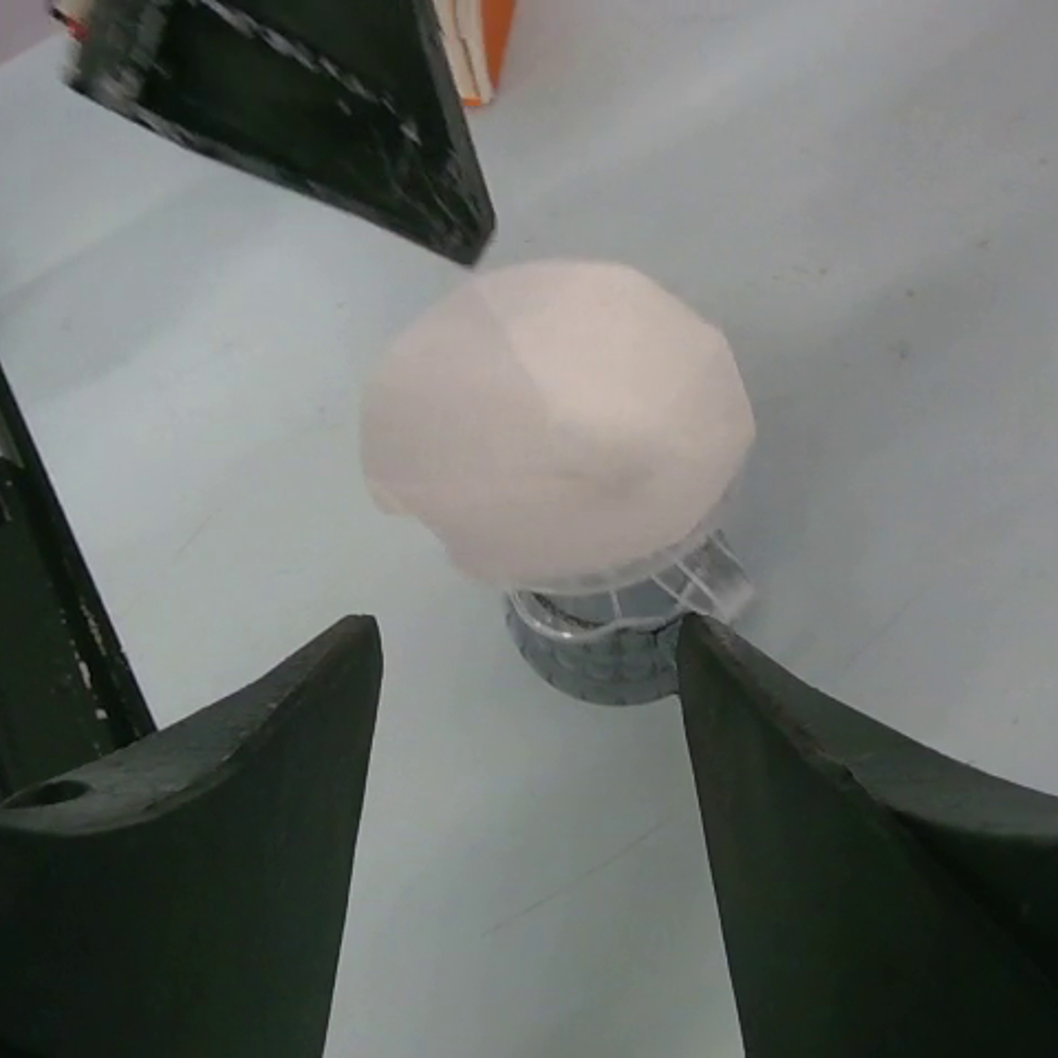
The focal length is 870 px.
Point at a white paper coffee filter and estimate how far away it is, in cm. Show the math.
Location: (560, 419)
Opposite edges: (420, 319), (693, 528)
Size in the image = sqrt((693 - 420)**2 + (528 - 319)**2) = 344 px
True size ~ 10.5 cm
Depth = focal length * true size / size in the image = 870 * 10.5 / 344 = 26.6 cm
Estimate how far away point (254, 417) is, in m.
0.490
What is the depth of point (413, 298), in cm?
50.2
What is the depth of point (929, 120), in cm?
49.3
